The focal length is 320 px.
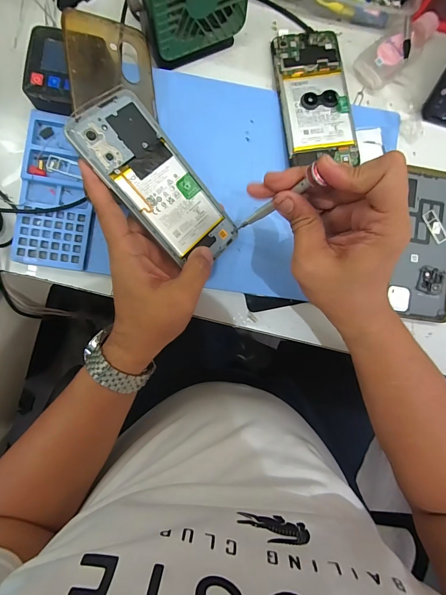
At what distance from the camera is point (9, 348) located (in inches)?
14.59

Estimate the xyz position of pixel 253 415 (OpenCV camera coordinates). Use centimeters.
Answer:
(3.5, 13.3, 36.4)

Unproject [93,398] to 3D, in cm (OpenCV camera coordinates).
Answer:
(-11.8, 9.2, 29.3)

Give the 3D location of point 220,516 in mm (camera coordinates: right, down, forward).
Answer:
(-2, 159, 233)

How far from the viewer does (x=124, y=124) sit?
280 millimetres

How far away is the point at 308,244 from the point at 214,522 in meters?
0.208

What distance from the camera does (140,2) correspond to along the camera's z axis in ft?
0.913

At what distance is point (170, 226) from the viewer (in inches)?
11.52

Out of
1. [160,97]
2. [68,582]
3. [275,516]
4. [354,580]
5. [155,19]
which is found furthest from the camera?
[160,97]

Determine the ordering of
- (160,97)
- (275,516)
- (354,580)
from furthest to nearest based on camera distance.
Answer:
(160,97)
(275,516)
(354,580)

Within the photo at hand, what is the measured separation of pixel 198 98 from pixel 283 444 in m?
0.376

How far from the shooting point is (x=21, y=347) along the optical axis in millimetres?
401

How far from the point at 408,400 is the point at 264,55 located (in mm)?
384

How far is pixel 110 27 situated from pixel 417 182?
355 mm

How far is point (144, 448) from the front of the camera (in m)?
0.342

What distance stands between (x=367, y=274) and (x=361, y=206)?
0.047 meters

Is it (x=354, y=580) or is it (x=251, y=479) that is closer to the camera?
(x=354, y=580)

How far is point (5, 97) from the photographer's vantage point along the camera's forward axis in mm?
335

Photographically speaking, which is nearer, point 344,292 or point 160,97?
point 344,292

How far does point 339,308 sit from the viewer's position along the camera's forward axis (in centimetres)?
24.5

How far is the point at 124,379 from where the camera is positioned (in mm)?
288

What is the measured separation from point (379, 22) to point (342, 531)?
1.694ft

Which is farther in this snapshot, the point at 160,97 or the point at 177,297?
the point at 160,97
